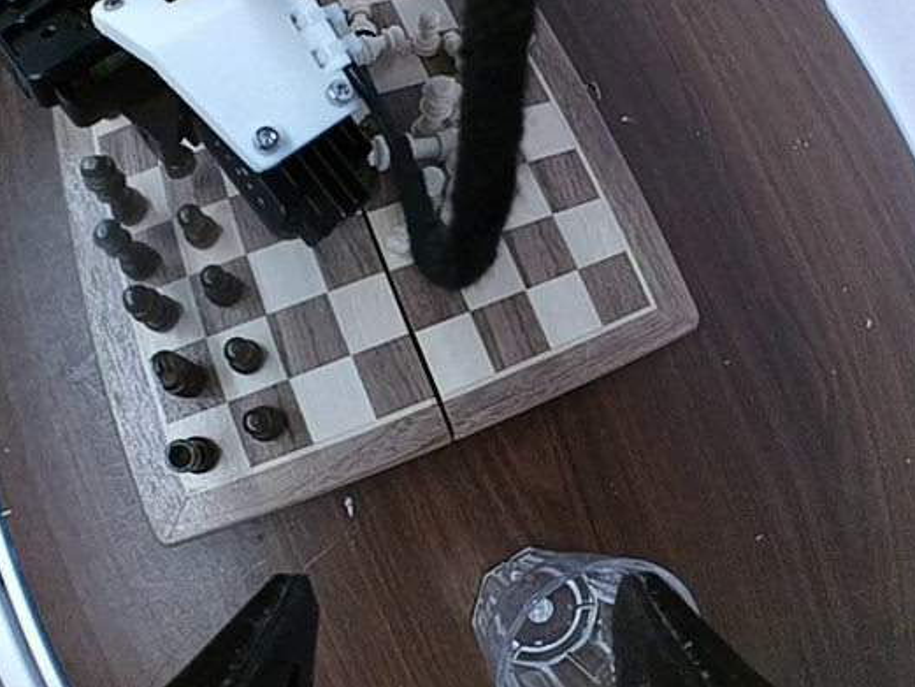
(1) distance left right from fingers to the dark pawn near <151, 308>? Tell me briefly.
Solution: About 12.7 centimeters to the left.
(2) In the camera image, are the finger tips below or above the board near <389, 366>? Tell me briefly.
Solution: In the camera image, the finger tips are below the board near <389, 366>.
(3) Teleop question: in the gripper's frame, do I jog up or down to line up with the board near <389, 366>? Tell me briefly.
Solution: Move down.
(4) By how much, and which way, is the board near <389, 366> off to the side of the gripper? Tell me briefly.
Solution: Roughly 3.1 centimeters to the left for the board near <389, 366>.
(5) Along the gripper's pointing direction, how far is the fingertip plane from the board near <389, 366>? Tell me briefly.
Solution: 16.5 centimeters forward.
